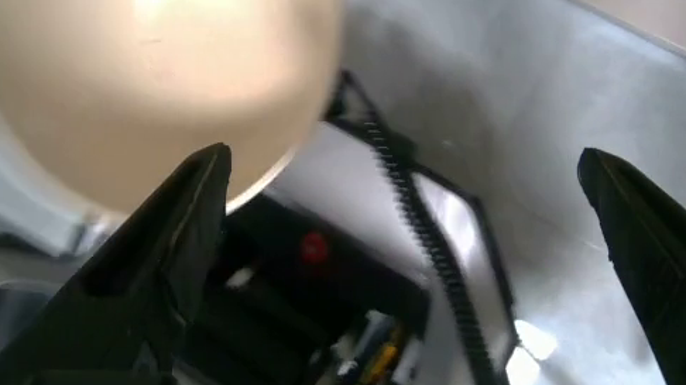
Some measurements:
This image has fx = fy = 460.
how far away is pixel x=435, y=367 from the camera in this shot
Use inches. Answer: Estimated at 18.8 inches.
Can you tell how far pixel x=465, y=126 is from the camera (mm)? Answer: Roughly 648 millimetres from the viewpoint.
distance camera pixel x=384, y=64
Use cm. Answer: Maybe 66.8 centimetres.
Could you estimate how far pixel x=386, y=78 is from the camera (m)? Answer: Approximately 0.670 metres.
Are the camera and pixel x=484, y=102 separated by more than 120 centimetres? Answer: no
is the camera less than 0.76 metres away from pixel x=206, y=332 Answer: yes
